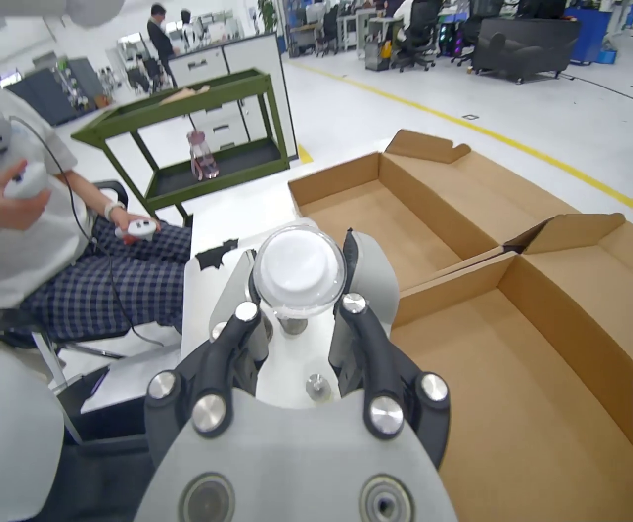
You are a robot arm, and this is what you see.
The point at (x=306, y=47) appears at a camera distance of 510 centimetres.
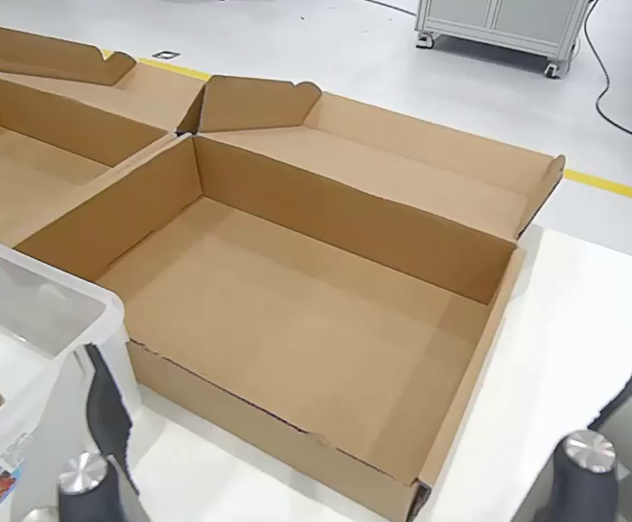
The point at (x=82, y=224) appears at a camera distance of 39 centimetres.
